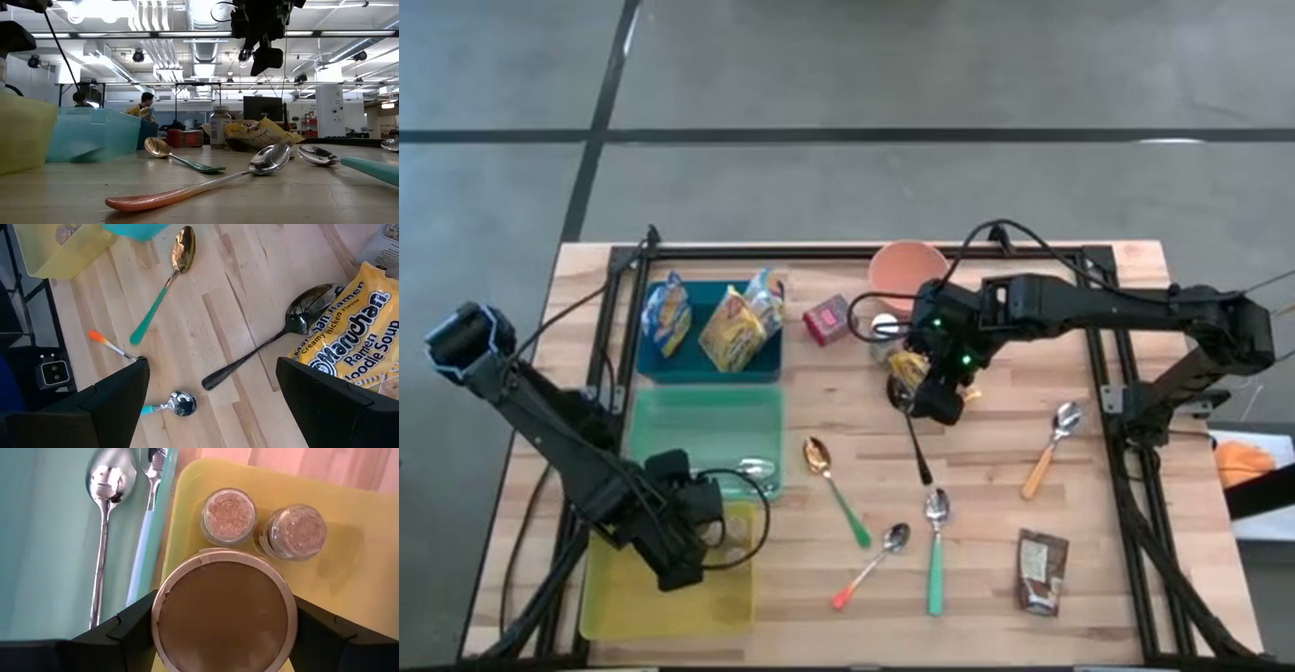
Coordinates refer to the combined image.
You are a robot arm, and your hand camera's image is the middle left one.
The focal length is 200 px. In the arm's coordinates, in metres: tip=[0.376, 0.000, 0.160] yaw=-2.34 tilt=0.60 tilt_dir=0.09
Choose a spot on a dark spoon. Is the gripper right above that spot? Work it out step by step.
Dark spoon: at (274, 339)
Spot straight below the gripper: (267, 351)
Offset right in the picture: about 0.009 m
Offset up in the picture: about 0.016 m
Picture right, in the arm's axes = (cos(yaw), sin(yaw)) = (cos(-2.34), sin(-2.34)) = (-0.696, -0.718)
Picture up, in the arm's axes = (-sin(yaw), cos(yaw)) = (0.718, -0.696)
Move = offset right * picture right + offset up * picture up = 0.009 * (-0.696, -0.718) + 0.016 * (0.718, -0.696) = (0.005, -0.018) m
New position = tip + move = (0.376, 0.000) + (0.005, -0.018) = (0.381, -0.018) m
Distance to move = sqrt(0.005^2 + (-0.018)^2) = 0.019 m
Lined up (within 0.02 m)? 0.019 < 0.02, so yes
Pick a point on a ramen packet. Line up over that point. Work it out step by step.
Ramen packet: at (349, 336)
Spot straight below the gripper: (267, 351)
Offset right in the picture: about 0.077 m
Offset up in the picture: about 0.019 m
Picture right, in the arm's axes = (cos(yaw), sin(yaw)) = (cos(-2.34), sin(-2.34)) = (-0.696, -0.718)
Picture up, in the arm's axes = (-sin(yaw), cos(yaw)) = (0.718, -0.696)
Move = offset right * picture right + offset up * picture up = 0.077 * (-0.696, -0.718) + 0.019 * (0.718, -0.696) = (-0.040, -0.069) m
New position = tip + move = (0.376, 0.000) + (-0.040, -0.069) = (0.336, -0.069) m
Distance to move = sqrt((-0.040)^2 + (-0.069)^2) = 0.080 m
Already lined up (within 0.02 m)? 0.080 >= 0.02, so no
